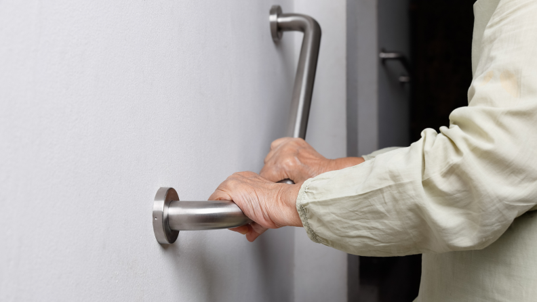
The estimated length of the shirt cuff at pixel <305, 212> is 8.7 centimetres.
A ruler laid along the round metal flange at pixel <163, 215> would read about 7.8 centimetres.
